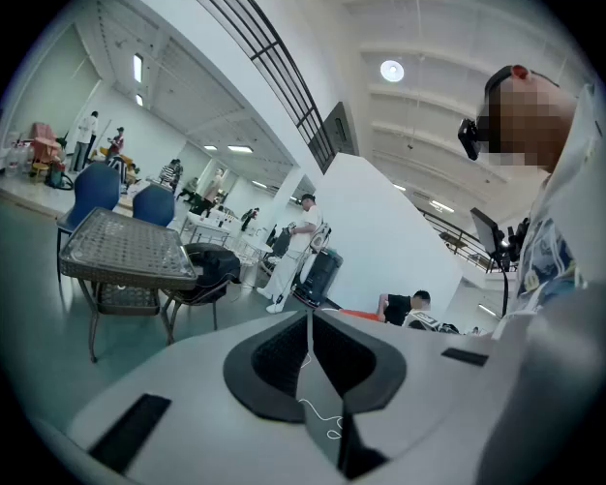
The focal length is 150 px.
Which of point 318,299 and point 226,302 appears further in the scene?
point 318,299

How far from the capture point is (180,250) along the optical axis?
0.754m

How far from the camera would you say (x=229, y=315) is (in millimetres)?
1333

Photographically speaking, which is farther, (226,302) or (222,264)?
(226,302)

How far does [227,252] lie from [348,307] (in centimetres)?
261.2

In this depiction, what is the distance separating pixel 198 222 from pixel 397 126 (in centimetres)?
670.1

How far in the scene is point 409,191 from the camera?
541.3 centimetres

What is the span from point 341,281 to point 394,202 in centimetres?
215.8

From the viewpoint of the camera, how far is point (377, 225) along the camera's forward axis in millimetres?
2998

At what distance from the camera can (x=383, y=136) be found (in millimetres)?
4561

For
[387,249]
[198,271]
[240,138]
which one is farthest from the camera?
[240,138]

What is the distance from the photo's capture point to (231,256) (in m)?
1.094

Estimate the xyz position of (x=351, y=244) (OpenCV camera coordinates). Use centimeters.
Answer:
(106.8, 4.5, 309.7)

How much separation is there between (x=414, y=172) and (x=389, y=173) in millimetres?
1190

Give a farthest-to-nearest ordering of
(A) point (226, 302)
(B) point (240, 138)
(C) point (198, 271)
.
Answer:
(B) point (240, 138) → (A) point (226, 302) → (C) point (198, 271)

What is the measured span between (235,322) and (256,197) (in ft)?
18.833

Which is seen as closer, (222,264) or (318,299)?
(222,264)

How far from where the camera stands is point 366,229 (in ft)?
10.039

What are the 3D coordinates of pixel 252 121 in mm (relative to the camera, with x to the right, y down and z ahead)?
(-1046, -2456, 2370)

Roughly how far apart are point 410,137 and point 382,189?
10.914ft

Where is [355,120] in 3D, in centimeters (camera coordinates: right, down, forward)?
(165.8, -386.7, 364.6)

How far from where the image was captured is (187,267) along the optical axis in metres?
0.659

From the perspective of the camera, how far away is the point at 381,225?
2964 millimetres
